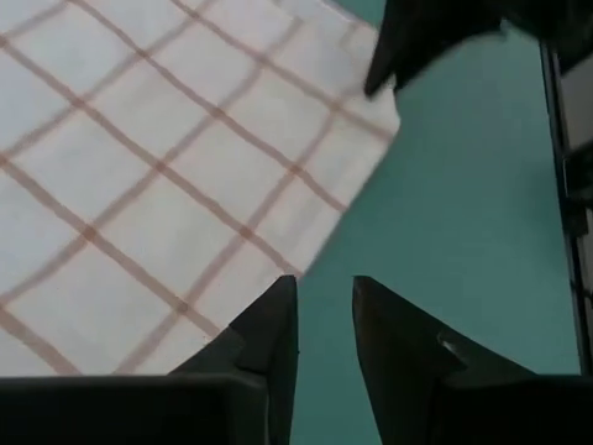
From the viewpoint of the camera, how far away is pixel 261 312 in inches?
3.21

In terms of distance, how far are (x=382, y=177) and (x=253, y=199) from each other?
0.100 metres

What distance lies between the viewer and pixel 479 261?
11.48 inches

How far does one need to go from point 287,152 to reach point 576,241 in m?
0.245

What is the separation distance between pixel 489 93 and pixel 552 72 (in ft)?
0.313

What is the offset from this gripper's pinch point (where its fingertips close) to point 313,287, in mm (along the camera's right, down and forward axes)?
(3, 20, 137)

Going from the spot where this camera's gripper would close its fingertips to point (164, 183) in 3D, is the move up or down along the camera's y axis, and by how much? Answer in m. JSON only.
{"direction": "up", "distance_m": 0.044}

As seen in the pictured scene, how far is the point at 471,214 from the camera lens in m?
0.308

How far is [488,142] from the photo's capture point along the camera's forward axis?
35.0cm

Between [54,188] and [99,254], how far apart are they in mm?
48

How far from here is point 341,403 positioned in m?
0.224

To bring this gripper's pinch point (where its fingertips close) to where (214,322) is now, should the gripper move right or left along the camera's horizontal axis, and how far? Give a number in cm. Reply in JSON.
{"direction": "left", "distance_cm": 5.3}

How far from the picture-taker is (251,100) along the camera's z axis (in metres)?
0.293

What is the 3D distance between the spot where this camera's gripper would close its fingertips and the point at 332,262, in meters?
0.149

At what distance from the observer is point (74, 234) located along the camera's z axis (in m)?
0.219

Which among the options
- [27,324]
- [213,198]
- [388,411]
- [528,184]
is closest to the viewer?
[388,411]

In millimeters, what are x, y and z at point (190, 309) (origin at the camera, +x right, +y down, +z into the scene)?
(-59, 48, 220)

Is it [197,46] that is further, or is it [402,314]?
[197,46]

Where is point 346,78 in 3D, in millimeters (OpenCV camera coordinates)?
(41, -118, 330)

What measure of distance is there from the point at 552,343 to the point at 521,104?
8.99 inches

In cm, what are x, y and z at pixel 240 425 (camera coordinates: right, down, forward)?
(-0.6, 2.0, 4.0)

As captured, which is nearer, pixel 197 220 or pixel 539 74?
pixel 197 220

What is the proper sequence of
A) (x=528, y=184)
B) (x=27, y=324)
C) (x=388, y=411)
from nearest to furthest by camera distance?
(x=388, y=411)
(x=27, y=324)
(x=528, y=184)

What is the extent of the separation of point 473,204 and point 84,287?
0.276 m

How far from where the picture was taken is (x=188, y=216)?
0.243 meters

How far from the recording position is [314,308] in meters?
0.241

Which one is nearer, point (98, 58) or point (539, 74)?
point (98, 58)
